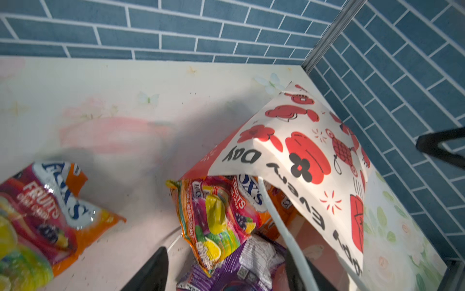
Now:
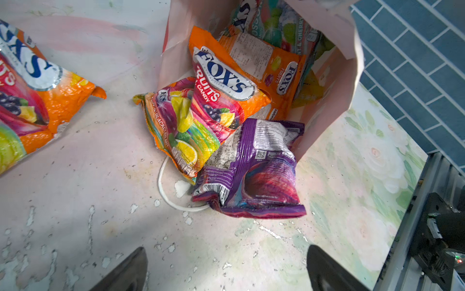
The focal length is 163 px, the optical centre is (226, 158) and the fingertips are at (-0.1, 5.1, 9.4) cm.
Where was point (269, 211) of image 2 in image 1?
out of view
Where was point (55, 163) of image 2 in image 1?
[74, 276]
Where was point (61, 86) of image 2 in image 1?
[92, 225]
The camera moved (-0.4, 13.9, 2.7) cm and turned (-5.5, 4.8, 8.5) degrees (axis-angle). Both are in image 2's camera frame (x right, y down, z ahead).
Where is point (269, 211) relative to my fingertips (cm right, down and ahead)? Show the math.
In image 1: out of view, so can't triangulate
Depth ~ 14.2 cm
Right of the camera ~ 3.8 cm
Down from the camera ~ 4.3 cm
From the fingertips = (right, down, depth) - fingertips = (3.8, 4.3, 14.2) - (-0.1, 5.1, 9.4) = (3.9, -0.8, 4.8) cm
Would the fingertips close on that exact spot? no
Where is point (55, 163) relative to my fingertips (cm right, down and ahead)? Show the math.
In image 1: (74, 276)
Lens distortion: small
Without the rotation = (74, 276) rotated by (5.5, -4.8, -8.5) degrees = (78, 283)
Shift in y = 283 - 163 = 120 px
Pixels from centre = 283 - 158 = 125 px
Depth = (focal length * move down - pixels from centre * move ahead) / shift = (163 * 13.9 - 125 * 2.7) / 120 = (2265.7 - 337.5) / 120 = 1928.2 / 120 = 16.1 cm
Right of the camera = (x - centre x) * depth / focal length = (55 - 226) * 16.1 / 163 = -16.9 cm
Down from the camera = (y - centre y) * depth / focal length = (163 - 158) * 16.1 / 163 = 0.5 cm
From the fingertips = (right, down, depth) - fingertips = (-16.9, 0.5, 16.1) - (-0.1, 5.1, 9.4) = (-16.8, -4.6, 6.7) cm
Would the fingertips close on that exact spot? no
